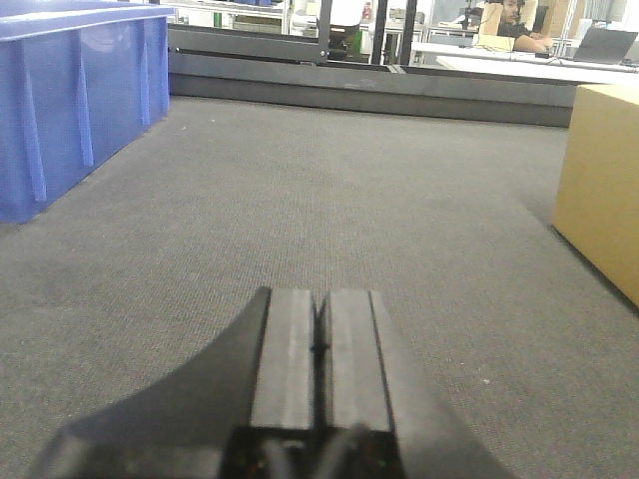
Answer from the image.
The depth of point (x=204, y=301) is 34.8 centimeters.
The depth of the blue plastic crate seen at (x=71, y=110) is 49.2 centimeters.
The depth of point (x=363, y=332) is 9.8 centimeters.
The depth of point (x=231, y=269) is 39.0 centimeters.
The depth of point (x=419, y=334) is 33.5 centimeters.
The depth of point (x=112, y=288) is 35.5 centimeters.
